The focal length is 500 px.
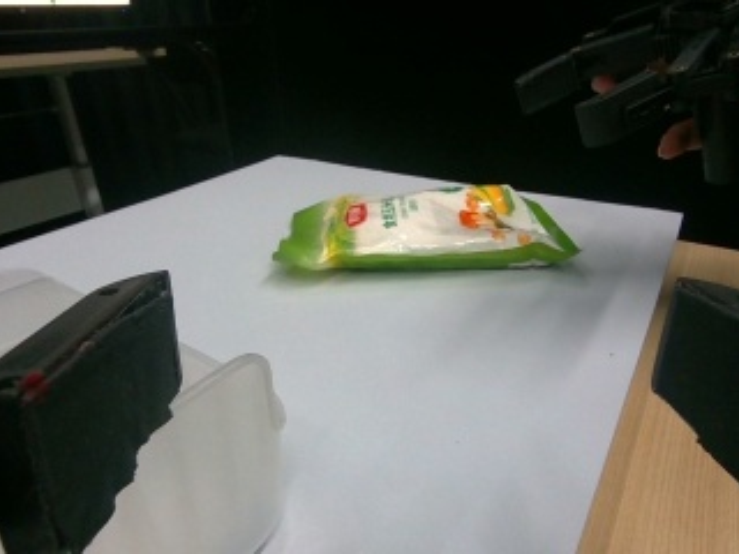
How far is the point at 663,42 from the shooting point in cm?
29.0

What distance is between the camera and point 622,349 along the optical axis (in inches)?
11.39

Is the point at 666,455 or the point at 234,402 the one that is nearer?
the point at 234,402

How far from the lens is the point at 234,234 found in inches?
18.21

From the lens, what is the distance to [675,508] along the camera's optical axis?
212mm

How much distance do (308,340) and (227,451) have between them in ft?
0.540

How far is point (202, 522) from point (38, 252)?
1.283ft

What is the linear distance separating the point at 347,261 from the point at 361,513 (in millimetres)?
202

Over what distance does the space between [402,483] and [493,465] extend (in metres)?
0.041

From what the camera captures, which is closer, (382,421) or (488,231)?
(382,421)

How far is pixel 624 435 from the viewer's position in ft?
0.826

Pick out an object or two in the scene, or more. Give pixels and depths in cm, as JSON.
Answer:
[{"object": "pouch", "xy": [430, 229], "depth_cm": 38.5}]

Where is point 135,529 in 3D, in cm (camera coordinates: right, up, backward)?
(-5.8, -6.3, -12.4)

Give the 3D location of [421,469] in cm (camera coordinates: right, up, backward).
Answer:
(2.2, -8.4, -21.7)

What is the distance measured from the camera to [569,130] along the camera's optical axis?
605 millimetres

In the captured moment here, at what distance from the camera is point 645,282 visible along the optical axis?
360mm

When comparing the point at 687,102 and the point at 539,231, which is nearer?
the point at 687,102

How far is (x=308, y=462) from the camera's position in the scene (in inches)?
8.74
